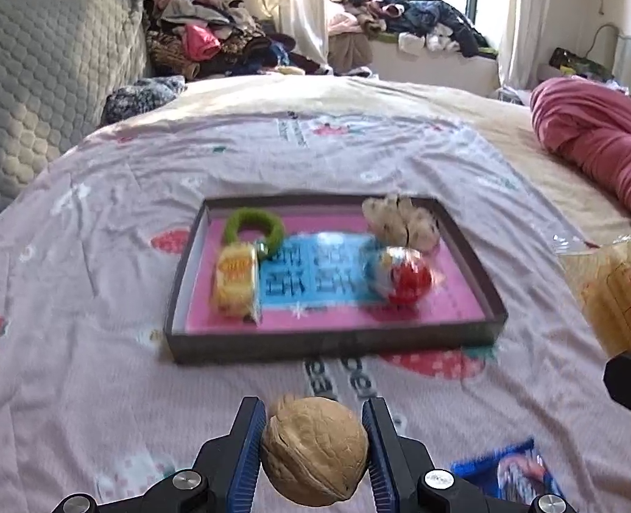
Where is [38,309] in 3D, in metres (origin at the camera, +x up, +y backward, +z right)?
(-0.046, -0.328, -0.304)

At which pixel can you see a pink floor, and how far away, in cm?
[457, 298], 36.6 cm

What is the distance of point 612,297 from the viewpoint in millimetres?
105

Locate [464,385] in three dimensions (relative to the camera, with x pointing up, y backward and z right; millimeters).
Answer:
(-103, -279, 123)

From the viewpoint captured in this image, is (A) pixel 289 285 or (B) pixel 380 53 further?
(B) pixel 380 53

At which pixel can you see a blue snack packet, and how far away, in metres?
(521,473), 0.184 metres

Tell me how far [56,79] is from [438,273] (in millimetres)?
1069

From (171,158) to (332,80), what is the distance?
1.04 meters

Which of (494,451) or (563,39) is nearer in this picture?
(494,451)

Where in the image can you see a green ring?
(257, 221)

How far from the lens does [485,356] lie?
1.003ft

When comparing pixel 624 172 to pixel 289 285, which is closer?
pixel 289 285

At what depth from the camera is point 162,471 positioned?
209mm

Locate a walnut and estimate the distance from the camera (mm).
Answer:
(315,459), 89 mm

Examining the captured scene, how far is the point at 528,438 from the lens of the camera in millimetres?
226

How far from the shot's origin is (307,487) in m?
0.09

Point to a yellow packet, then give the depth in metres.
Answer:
[236, 281], 0.343 metres

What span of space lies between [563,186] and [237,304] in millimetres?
726

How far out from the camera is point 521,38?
88.53 inches

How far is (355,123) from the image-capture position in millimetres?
840

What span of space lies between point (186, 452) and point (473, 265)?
0.33 meters

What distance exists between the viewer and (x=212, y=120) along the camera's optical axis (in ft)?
2.71
